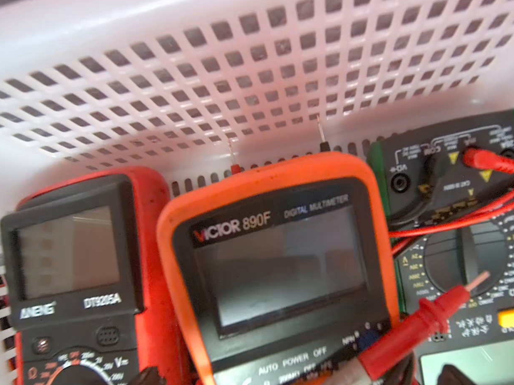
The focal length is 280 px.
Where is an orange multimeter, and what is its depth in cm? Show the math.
Location: (276, 257)
Edges: (179, 325), (392, 261)
Size in the image = √((392 - 179)² + (325 - 261)²) = 222 px
Actual size ≈ 8.1 cm
Depth = focal length · actual size / size in the image = 280 · 8.1 / 222 = 10.2 cm
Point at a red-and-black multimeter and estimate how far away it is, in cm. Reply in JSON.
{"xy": [94, 324], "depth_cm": 13.0}
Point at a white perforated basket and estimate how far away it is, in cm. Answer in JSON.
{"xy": [111, 72], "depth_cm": 11.4}
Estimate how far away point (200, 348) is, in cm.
10.3
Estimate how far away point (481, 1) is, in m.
0.113
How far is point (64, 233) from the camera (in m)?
0.136
